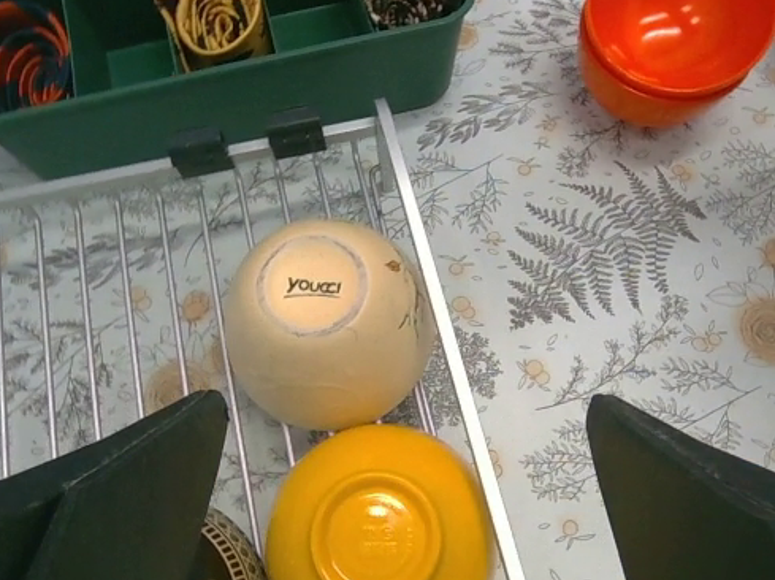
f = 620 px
i need the depth for the single dish rack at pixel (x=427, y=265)
Give it in inches.
11.5 inches.
i need the depth for the red bowl at pixel (x=680, y=13)
Give it in inches.
15.5 inches.
i need the depth for the orange-red bowl at pixel (x=629, y=94)
Give it in inches.
14.8 inches.
Determine the left-right offset of the red bowl at pixel (x=680, y=13) from the fingertips. Give it in inches.
6.8 inches right.
The orange-red bowl at pixel (x=629, y=94) — left of the gripper or not?
Nope.
